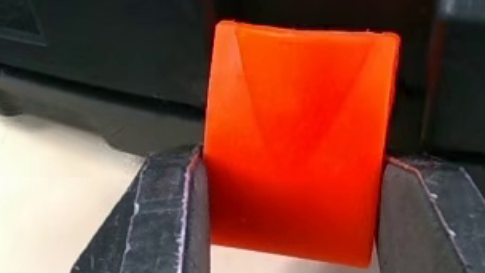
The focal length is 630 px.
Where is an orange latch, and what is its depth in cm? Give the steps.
Pixel: (302, 139)
Edges: (280, 254), (308, 30)
Apparent size = √((308 − 280)² + (254 − 30)²) = 226 px
True size ≈ 3.7 cm
Depth = focal length × true size / apparent size = 630 × 3.7 / 226 = 10.3 cm
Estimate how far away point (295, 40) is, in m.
0.101
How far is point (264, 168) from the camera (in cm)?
10.3
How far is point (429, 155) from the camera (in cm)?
11.4
